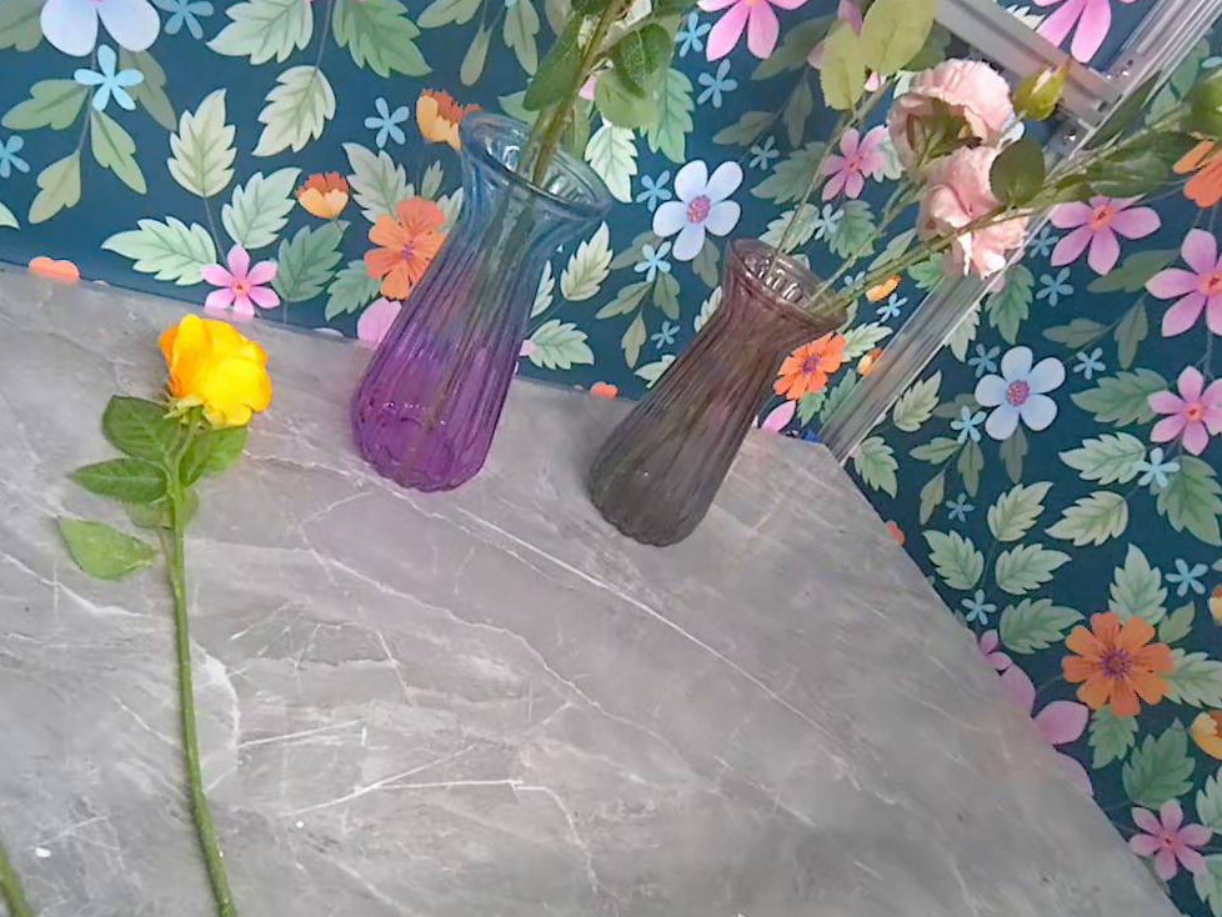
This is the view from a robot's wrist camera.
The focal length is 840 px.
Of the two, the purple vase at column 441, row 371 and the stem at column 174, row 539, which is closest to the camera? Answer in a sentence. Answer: Of the purple vase at column 441, row 371 and the stem at column 174, row 539, the shallower in depth is the stem.
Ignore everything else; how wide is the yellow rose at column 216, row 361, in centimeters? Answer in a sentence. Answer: The width across the yellow rose at column 216, row 361 works out to 6.1 centimeters.
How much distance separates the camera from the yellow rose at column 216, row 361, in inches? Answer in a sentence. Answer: The yellow rose at column 216, row 361 lies at roughly 21.0 inches from the camera.
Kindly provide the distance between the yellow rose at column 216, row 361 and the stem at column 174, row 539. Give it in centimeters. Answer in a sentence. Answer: The actual distance between the yellow rose at column 216, row 361 and the stem at column 174, row 539 is close to 11.9 centimeters.
